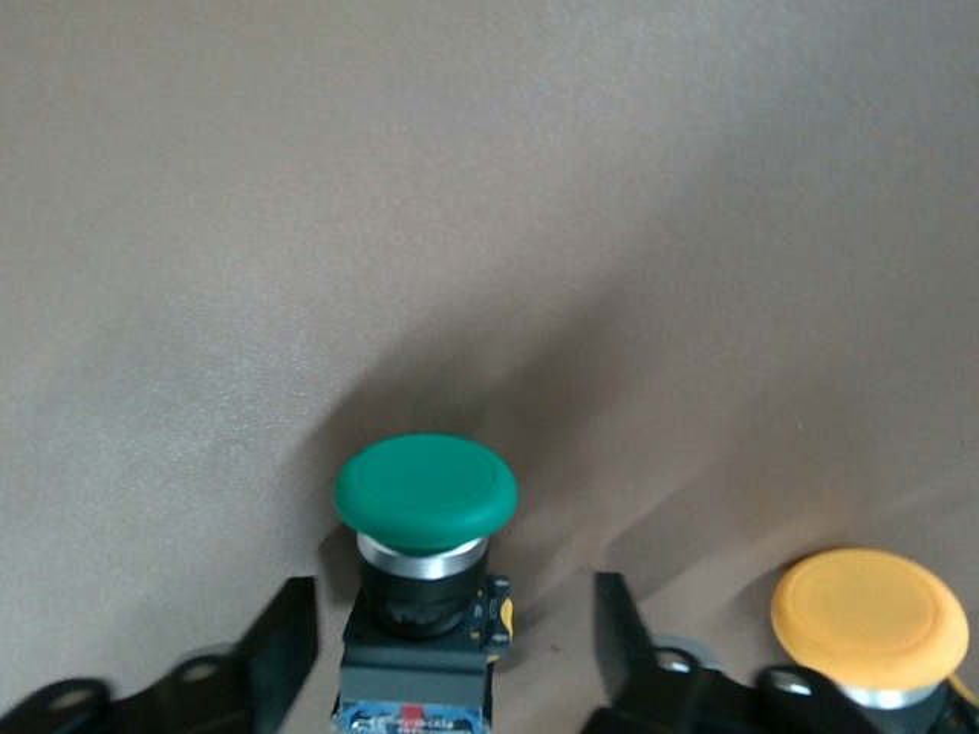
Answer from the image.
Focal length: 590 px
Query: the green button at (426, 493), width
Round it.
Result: About 4cm, judging by the image.
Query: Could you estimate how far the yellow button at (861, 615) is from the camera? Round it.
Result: Estimated at 13cm.
